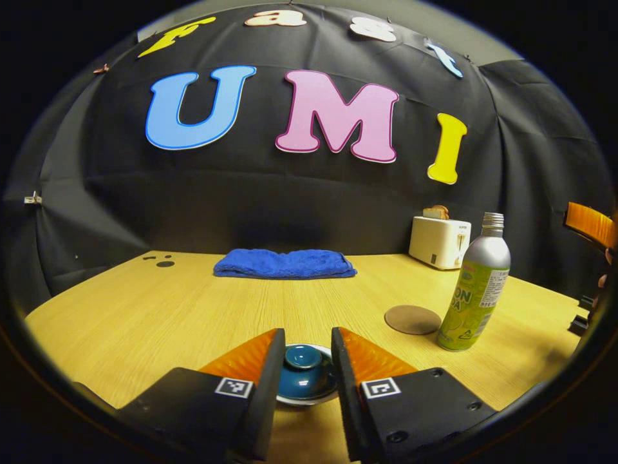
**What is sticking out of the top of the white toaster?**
A slice of bread

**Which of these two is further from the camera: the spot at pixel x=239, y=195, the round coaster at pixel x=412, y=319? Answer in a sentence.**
The spot at pixel x=239, y=195 is farther.

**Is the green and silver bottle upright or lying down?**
Upright

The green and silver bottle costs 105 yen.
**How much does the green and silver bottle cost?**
The bottle costs 105 yen.

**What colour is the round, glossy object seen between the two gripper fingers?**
Dark teal blue

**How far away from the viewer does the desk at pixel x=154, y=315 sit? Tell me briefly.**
0.210 meters from the camera.

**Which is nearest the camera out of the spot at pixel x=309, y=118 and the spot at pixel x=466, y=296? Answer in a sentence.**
The nearer one is the spot at pixel x=466, y=296.

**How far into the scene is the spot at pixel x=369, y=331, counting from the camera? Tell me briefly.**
Depth: 0.226 meters.

